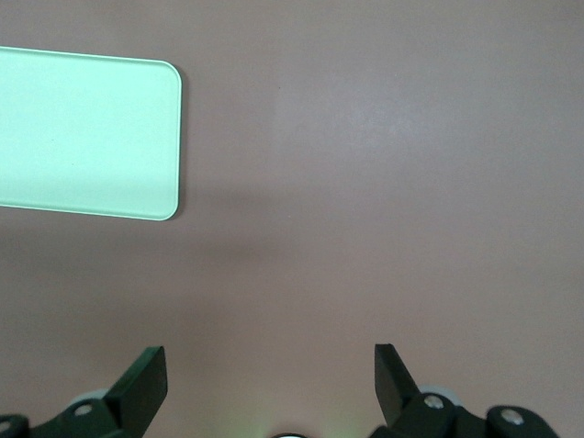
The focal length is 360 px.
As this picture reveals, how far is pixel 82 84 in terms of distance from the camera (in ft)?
1.950

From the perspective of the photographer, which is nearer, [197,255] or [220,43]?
[220,43]

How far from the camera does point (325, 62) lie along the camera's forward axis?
22.55 inches

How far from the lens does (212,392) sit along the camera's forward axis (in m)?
0.692

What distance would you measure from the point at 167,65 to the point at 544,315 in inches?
30.99

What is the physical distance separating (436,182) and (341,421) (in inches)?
19.35

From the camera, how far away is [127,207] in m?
0.629

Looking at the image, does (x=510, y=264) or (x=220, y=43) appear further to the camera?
(x=510, y=264)

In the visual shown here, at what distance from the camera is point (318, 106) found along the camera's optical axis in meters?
0.586

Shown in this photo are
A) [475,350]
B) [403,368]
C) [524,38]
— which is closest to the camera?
[403,368]

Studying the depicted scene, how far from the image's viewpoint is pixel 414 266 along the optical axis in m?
0.628

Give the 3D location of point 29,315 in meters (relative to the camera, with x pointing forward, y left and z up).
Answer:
(0.680, 0.505, -0.186)

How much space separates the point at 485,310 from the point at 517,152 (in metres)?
0.282

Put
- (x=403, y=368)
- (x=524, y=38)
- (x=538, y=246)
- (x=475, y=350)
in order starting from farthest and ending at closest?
(x=475, y=350), (x=538, y=246), (x=524, y=38), (x=403, y=368)

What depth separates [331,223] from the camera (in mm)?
621

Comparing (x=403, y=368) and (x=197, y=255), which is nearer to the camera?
(x=403, y=368)

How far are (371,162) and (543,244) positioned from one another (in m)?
0.334

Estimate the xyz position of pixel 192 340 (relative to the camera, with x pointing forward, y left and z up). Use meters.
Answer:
(0.674, 0.190, -0.231)

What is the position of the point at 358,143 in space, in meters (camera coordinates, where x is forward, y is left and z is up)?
(0.594, -0.111, 0.126)

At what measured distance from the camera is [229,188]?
2.027ft

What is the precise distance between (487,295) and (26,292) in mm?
857

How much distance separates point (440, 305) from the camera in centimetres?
63.8

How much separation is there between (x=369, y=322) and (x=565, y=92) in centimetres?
50.1
